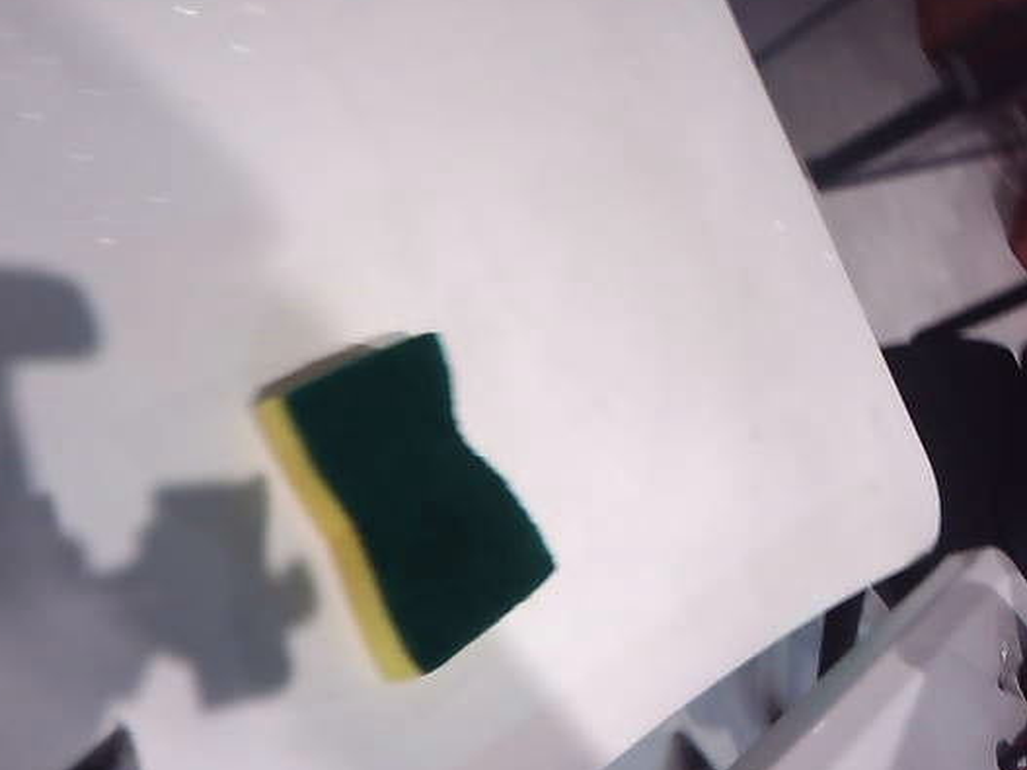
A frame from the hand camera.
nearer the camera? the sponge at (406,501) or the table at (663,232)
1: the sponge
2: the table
1
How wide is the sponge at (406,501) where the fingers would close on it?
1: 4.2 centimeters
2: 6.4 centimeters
2
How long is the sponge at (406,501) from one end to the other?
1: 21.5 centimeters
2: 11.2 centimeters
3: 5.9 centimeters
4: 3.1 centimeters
2
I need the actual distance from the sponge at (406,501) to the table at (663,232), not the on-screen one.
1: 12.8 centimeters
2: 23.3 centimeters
2
